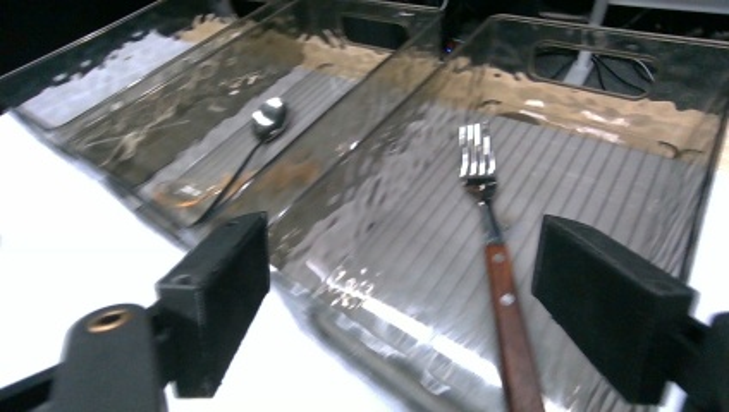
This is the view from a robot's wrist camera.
Query: Tell me: the surface at [530, 203] or the spoon at [267, 117], which is nearer the camera?
Result: The surface at [530, 203]
Query: If I'm looking through this camera, how far away is the surface at [652, 203]?
Result: 9.4 in
Query: What's the distance to the surface at [78, 299] from the camera position?
Result: 10.2 in
